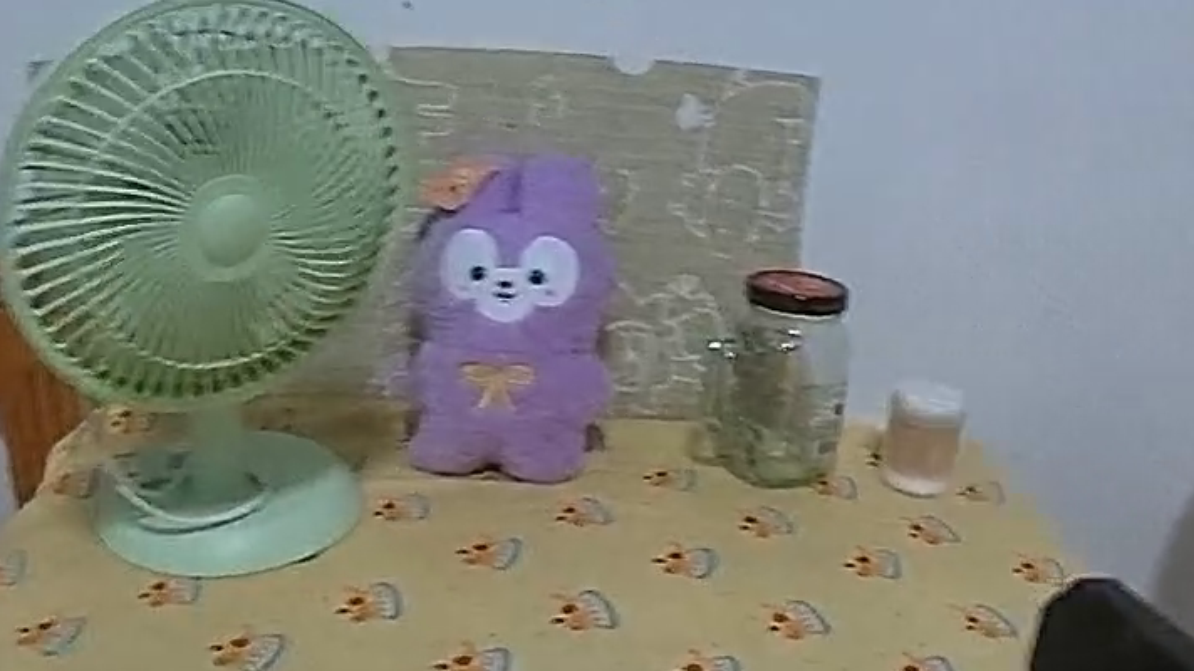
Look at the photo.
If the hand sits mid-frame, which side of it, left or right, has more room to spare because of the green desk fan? Right
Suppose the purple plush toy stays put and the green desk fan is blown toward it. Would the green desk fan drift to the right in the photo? Yes
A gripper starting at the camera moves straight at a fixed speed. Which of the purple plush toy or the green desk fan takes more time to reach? The purple plush toy
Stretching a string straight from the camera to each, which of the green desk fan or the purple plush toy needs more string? The purple plush toy
